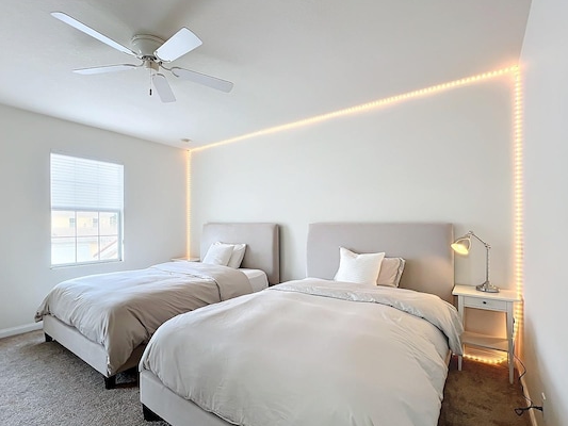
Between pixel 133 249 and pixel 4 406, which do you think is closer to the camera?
pixel 4 406

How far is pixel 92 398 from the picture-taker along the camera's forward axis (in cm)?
211

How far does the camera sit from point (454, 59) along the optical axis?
247 centimetres

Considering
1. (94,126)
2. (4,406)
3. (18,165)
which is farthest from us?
(94,126)

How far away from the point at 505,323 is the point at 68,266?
5050 mm

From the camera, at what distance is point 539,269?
181 centimetres

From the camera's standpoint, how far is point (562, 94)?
4.26 feet

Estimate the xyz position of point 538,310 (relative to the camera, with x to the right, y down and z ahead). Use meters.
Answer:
(1.64, 0.63, 1.83)

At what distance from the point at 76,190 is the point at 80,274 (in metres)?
1.13

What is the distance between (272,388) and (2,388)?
2465mm

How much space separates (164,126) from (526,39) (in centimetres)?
390

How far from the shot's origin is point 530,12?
1.87m

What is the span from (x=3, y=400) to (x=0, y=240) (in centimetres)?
197

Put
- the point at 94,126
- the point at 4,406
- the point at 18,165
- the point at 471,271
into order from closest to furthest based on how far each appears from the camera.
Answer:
1. the point at 4,406
2. the point at 471,271
3. the point at 18,165
4. the point at 94,126

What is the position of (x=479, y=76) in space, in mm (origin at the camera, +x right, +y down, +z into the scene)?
(1832, -1278, 2773)

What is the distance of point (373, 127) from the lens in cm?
340

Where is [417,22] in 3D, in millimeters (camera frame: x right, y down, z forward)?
(893, -1267, 1998)

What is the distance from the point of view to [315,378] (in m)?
1.19

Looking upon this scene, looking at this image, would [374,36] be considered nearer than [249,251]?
Yes

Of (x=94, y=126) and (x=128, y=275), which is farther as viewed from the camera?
(x=94, y=126)

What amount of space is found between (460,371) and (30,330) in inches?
184

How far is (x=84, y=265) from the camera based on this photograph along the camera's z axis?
13.1 feet

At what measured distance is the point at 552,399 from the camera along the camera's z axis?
4.49 feet
